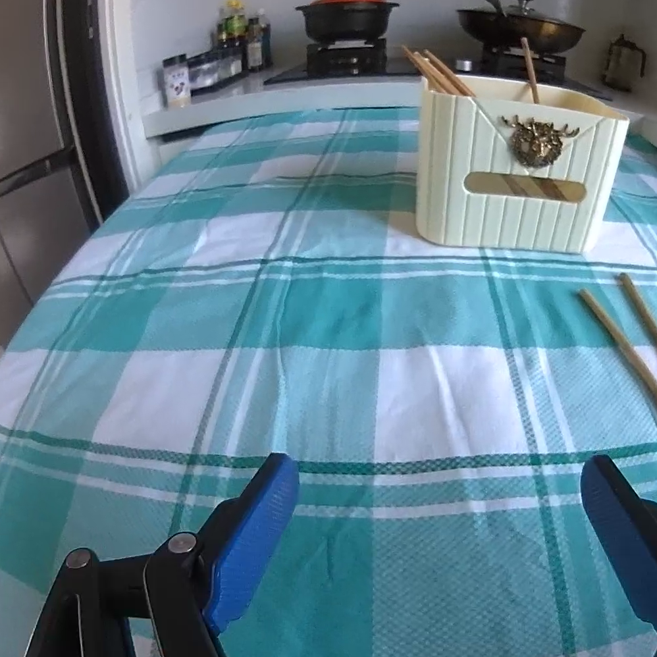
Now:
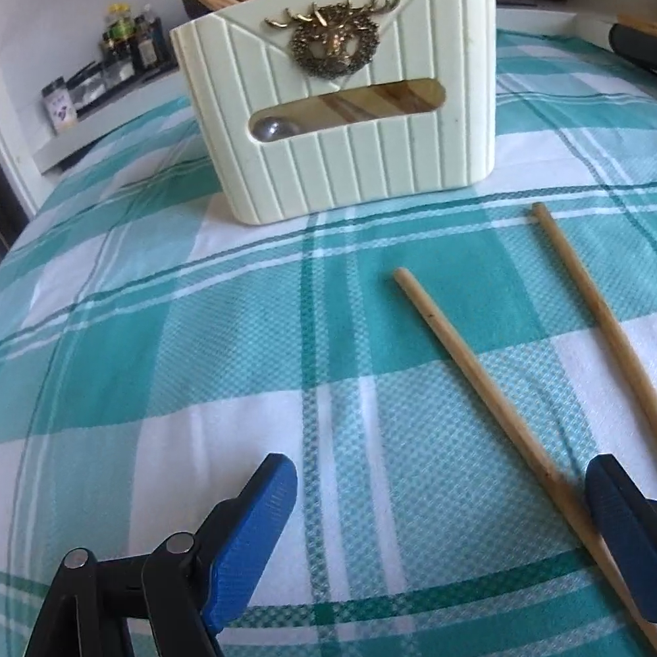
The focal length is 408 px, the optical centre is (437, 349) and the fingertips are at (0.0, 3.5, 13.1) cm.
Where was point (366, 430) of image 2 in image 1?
[545, 374]
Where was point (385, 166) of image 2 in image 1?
[537, 229]
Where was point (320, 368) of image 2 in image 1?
[513, 340]
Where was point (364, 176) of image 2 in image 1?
[523, 232]
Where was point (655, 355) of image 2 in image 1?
out of view
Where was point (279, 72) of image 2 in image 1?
[497, 153]
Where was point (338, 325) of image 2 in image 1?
[519, 318]
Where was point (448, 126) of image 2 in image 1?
[581, 214]
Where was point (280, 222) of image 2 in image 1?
[458, 247]
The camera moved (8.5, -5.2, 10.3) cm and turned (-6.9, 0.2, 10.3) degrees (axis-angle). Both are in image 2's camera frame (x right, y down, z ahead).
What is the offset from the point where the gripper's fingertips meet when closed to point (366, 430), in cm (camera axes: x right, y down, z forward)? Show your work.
Match in image 1: (545, 374)
Lens distortion: small
With the camera's turn undone = (545, 374) rotated by (6.9, -0.2, -10.3) degrees = (542, 305)
Shift in x = 542 - 366 = 176 px
Pixels from centre = 542 - 437 = 105 px
Depth = (focal length * move right - pixels from centre * move ahead) / shift = (408 * 8.5 - 105 * 10.3) / 176 = (3468 - 1081.5) / 176 = 2386.5 / 176 = 13.6 cm
Right of the camera = (x - centre x) * depth / focal length = (366 - 437) * 13.6 / 408 = -2.4 cm
Down from the camera = (y - centre y) * depth / focal length = (430 - 349) * 13.6 / 408 = 2.7 cm
From the fingertips = (right, down, depth) - fingertips = (-2.4, 2.7, 13.6) - (0.0, 3.5, 13.1) = (-2.4, -0.8, 0.5) cm
Is that point where the fingertips would close? maybe
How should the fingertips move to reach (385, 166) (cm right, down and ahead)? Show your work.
Match in image 1: (537, 229)
Lens distortion: too large to triangulate
Estimated depth ~ 19.6 cm
Right of the camera ~ -2.7 cm
Down from the camera ~ -9.6 cm
From the fingertips = (right, down, depth) - fingertips = (-2.7, -9.6, 19.6) - (0.0, 3.5, 13.1) = (-2.7, -13.1, 6.5) cm
Is that point where the fingertips would close? no
